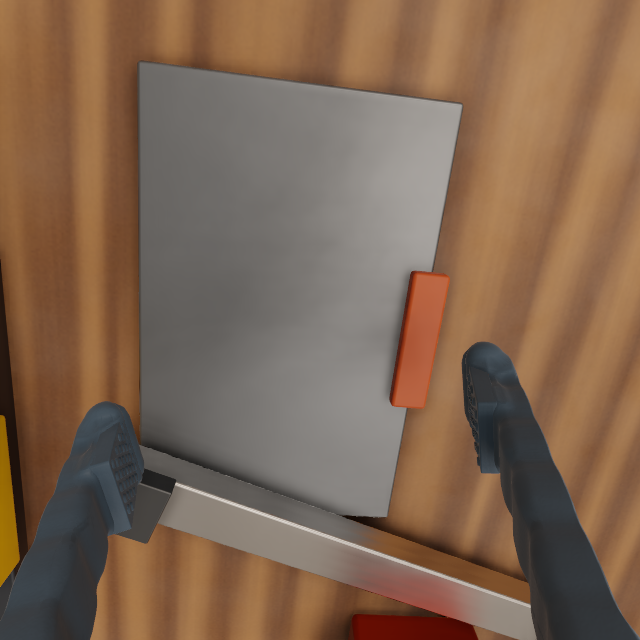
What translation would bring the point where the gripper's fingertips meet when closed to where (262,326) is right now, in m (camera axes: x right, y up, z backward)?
(-0.020, 0.031, -0.046)

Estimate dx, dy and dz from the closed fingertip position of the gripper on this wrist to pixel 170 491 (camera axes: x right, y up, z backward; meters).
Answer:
(-0.062, -0.046, -0.036)

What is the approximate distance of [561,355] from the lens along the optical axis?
24.3 cm

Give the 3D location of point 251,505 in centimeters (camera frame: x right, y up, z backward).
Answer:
(-3.5, -9.5, -22.9)

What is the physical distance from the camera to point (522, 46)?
19.8 centimetres

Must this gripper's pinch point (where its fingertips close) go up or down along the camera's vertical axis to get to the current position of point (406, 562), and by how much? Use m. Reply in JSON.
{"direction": "down", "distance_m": 0.100}

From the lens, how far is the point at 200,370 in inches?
8.86

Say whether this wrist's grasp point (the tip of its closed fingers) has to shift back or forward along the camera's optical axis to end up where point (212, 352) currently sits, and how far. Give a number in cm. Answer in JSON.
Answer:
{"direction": "forward", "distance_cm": 4.9}

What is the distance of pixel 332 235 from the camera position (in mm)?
208

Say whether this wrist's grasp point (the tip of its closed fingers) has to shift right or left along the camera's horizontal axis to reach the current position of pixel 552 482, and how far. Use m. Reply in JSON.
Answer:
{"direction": "right", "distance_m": 0.059}

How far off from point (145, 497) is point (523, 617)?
232 mm

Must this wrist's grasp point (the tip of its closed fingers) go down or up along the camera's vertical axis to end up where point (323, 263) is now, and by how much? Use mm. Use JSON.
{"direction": "up", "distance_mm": 61}

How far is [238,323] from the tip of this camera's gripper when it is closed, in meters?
0.064

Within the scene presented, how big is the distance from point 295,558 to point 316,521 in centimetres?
2.3

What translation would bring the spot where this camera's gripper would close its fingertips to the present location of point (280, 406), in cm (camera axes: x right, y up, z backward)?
(-1.3, -1.1, -6.0)

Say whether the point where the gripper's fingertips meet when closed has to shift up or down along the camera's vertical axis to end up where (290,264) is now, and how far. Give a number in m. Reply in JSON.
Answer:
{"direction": "up", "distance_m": 0.060}

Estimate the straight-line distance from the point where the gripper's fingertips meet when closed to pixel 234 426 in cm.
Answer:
7.5

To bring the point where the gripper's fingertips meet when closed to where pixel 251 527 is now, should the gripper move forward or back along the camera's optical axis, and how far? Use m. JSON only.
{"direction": "forward", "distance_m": 0.058}

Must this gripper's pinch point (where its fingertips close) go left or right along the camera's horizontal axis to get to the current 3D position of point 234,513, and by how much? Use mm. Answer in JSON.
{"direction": "left", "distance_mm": 36}
